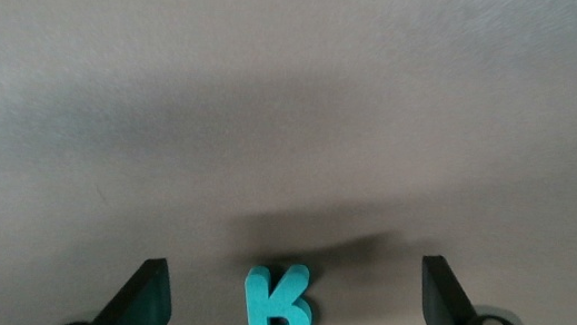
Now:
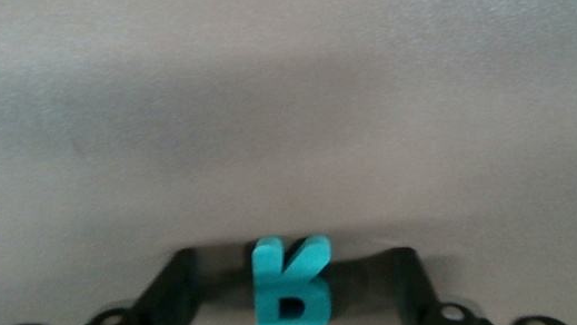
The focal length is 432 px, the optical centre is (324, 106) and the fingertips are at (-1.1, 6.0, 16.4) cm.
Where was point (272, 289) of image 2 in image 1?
[262, 310]
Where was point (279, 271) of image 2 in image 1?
[267, 295]
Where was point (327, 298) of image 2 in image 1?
[307, 316]
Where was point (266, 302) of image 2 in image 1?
[256, 320]
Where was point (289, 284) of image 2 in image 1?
[276, 305]
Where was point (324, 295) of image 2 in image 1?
[304, 313]
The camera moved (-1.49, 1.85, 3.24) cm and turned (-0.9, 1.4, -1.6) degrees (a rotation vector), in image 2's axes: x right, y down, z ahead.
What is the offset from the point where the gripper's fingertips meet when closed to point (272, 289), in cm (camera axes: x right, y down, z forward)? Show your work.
Same point in image 1: (262, 310)
Lens distortion: small
With the camera's turn undone = (262, 310) rotated by (0.9, -1.4, 1.6) degrees = (246, 301)
Shift in x = 246 − 272 = -26 px
Pixels from centre = 246 − 324 = -78 px
Depth = (focal length × move right − pixels from centre × move ahead) ÷ shift = (432 × (-1.49) − (-78) × 3.24) ÷ (-26) = (-643.68 − (-252.72)) ÷ (-26) = -390.96 ÷ (-26) = 15.0 cm
Right of the camera = (x − centre x) × depth ÷ focal length = (272 − 324) × 15.0 ÷ 432 = -1.8 cm
Down from the camera = (y − centre y) × depth ÷ focal length = (289 − 106) × 15.0 ÷ 432 = 6.4 cm
Offset = (right, down, depth) − fingertips = (-1.8, 6.4, 15.0) − (-1.1, 6.0, 16.4) = (-0.7, 0.4, -1.4) cm
Between the fingers? yes
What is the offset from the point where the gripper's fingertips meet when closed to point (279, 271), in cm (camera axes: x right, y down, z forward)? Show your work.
Same point in image 1: (267, 295)
Lens distortion: small
With the camera's turn undone = (267, 295) rotated by (0.9, -1.4, 1.6) degrees = (251, 286)
Shift in x = 251 − 279 = -28 px
Pixels from centre = 251 − 324 = -73 px
Depth = (focal length × move right − pixels from centre × move ahead) ÷ shift = (432 × (-1.49) − (-73) × 3.24) ÷ (-28) = (-643.68 − (-236.52)) ÷ (-28) = -407.16 ÷ (-28) = 14.5 cm
Right of the camera = (x − centre x) × depth ÷ focal length = (279 − 324) × 14.5 ÷ 432 = -1.5 cm
Down from the camera = (y − centre y) × depth ÷ focal length = (271 − 106) × 14.5 ÷ 432 = 5.5 cm
Offset = (right, down, depth) − fingertips = (-1.5, 5.5, 14.5) − (-1.1, 6.0, 16.4) = (-0.4, -0.5, -1.9) cm
Between the fingers? yes
